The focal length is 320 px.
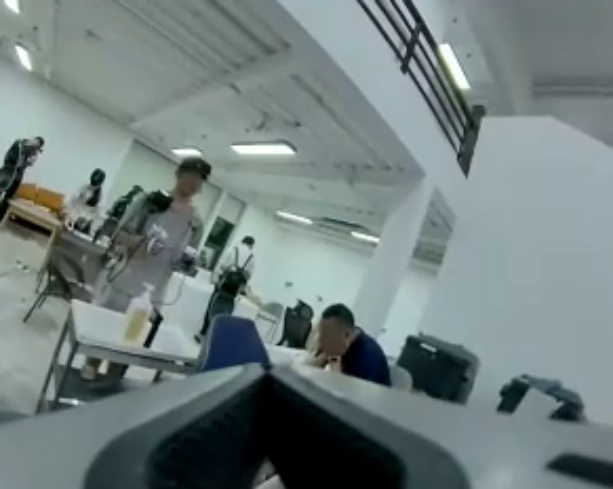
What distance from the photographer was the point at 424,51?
8.662 ft

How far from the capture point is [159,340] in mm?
1549

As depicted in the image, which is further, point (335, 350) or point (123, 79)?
point (123, 79)

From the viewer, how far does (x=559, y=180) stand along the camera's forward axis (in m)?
2.73

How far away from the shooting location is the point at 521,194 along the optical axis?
116.35 inches

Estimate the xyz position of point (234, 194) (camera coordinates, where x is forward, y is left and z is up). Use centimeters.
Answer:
(566.7, 131.4, 90.8)

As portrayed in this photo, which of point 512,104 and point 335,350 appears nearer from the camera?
point 335,350

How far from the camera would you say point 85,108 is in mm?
4066

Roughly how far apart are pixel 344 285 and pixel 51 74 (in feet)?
20.17

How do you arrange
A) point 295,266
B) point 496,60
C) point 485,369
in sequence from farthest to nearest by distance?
point 295,266 → point 496,60 → point 485,369

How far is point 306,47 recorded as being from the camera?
1.68 m

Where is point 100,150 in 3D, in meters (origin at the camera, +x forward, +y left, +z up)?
(4.353, 3.342, 1.492)

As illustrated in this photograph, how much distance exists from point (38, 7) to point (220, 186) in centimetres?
384.6

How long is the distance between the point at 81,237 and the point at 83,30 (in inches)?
92.78

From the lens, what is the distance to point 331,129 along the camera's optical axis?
3.14m

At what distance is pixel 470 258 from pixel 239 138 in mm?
3317

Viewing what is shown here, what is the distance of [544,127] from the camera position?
295.5cm

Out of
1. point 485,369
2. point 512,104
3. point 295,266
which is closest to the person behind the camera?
point 485,369

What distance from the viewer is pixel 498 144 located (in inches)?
128.95

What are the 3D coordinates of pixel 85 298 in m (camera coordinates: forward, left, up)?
(2.363, 1.897, -0.510)

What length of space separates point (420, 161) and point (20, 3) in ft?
13.28

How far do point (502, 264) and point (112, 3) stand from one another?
4.36 metres
